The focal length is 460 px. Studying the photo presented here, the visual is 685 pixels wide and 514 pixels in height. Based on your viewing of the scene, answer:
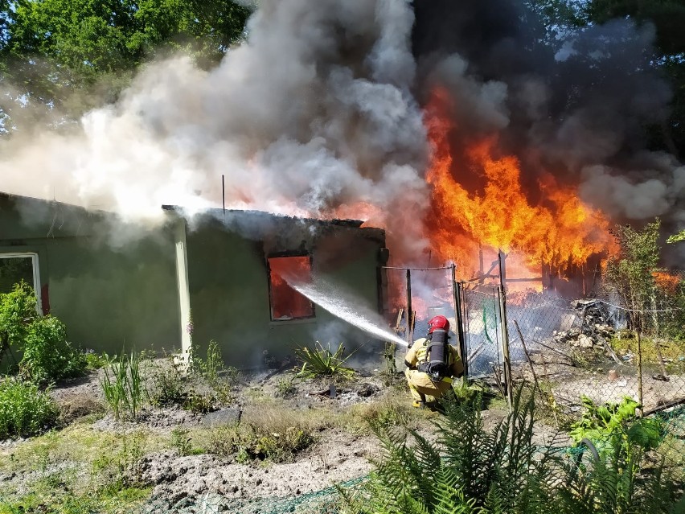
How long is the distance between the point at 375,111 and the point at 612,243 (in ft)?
29.9

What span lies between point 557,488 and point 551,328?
10753 mm

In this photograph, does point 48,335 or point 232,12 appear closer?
point 48,335

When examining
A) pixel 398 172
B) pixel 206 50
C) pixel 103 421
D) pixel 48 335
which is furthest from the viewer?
pixel 206 50

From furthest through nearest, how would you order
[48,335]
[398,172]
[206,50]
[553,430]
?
[206,50], [398,172], [48,335], [553,430]

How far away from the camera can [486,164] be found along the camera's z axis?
16.9 m

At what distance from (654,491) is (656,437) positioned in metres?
2.29

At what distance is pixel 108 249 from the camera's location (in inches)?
428

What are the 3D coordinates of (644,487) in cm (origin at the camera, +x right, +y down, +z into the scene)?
(157, 120, 240)

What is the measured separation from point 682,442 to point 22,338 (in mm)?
9784

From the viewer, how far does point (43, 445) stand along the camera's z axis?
230 inches

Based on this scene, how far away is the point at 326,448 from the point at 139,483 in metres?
2.03

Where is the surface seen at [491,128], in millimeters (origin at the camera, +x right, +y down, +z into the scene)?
(5399, -4657, 16688)

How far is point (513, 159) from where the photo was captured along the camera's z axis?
56.5 feet

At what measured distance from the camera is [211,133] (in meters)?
15.6

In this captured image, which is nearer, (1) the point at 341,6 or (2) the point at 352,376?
(2) the point at 352,376

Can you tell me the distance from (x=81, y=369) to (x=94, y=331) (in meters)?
1.67

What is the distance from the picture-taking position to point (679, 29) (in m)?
16.6

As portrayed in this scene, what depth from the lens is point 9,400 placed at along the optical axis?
249 inches

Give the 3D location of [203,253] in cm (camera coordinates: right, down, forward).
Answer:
(-286, -7, 945)

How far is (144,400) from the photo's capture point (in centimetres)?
723

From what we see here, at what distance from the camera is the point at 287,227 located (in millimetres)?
9867

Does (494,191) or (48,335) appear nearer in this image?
(48,335)
